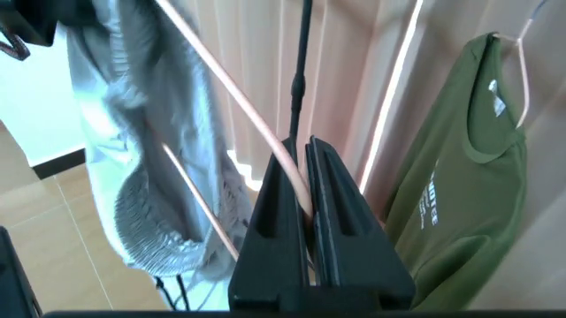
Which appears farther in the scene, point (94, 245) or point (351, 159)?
point (94, 245)

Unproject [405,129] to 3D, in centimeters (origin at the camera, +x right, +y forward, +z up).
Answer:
(30.6, 70.3, 7.6)

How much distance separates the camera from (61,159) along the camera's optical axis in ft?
5.035

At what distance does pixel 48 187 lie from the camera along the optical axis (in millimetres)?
1499

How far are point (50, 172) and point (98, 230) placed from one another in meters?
0.505

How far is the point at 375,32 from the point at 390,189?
16.63 inches

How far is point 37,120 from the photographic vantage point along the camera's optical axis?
1403mm

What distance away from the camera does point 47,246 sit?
126.7 centimetres

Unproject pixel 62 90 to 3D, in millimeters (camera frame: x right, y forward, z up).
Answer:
(-1077, 1420, 347)

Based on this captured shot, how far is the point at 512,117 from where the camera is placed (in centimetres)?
28.6

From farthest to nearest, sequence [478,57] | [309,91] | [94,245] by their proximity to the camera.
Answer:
[94,245]
[309,91]
[478,57]

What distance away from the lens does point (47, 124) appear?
4.717 ft

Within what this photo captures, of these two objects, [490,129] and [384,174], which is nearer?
[490,129]

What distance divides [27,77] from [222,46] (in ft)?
3.188

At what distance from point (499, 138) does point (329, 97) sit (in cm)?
60.7

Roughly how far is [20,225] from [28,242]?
12.3 centimetres

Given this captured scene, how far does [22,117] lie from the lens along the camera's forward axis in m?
1.355

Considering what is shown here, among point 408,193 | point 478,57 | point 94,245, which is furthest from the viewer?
point 94,245

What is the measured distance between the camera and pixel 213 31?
1.018 meters

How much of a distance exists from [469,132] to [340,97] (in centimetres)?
51.3

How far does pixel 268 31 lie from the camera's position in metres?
0.866

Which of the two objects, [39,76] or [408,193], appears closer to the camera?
[408,193]

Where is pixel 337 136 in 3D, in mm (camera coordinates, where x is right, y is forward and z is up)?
(184, 929, 77)
